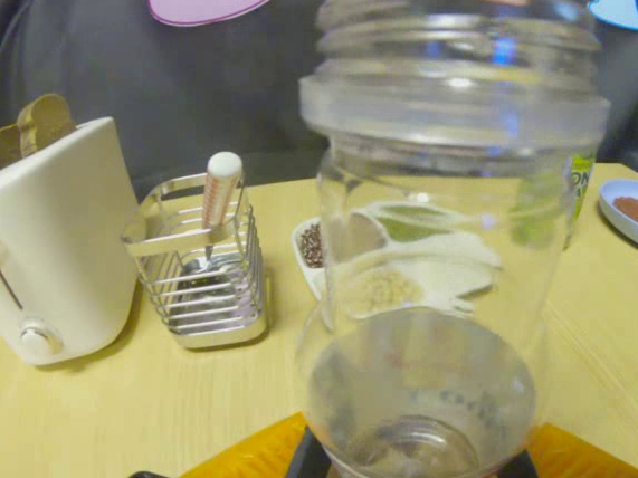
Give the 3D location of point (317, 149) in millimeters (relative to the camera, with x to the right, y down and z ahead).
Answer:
(-8, -170, 596)

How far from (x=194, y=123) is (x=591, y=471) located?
2.120 feet

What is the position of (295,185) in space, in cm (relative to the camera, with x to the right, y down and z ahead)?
(-3.3, -8.1, 48.8)

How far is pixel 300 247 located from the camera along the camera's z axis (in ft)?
1.018

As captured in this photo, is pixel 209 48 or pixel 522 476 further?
pixel 209 48

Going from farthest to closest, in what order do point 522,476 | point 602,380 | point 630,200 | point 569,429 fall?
point 630,200, point 602,380, point 569,429, point 522,476

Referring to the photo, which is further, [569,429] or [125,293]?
[125,293]

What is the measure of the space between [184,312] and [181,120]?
1.489 feet

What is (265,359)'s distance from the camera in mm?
226

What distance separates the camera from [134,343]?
24.8cm

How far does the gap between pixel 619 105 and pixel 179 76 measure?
847 millimetres

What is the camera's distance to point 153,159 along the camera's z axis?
0.584 meters

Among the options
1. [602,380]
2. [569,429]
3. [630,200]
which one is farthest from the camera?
[630,200]

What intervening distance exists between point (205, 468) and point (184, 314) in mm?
135

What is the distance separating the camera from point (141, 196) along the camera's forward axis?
61.8 cm

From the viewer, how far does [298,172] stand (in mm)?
615

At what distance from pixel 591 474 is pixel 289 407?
0.162 metres

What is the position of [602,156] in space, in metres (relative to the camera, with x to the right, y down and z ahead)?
(0.588, -0.226, 0.597)

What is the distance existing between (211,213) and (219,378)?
123 millimetres

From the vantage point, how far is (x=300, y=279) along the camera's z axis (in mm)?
301

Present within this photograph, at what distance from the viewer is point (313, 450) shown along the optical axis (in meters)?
0.107

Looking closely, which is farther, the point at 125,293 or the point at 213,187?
the point at 125,293

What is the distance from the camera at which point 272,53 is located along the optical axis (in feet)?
1.664
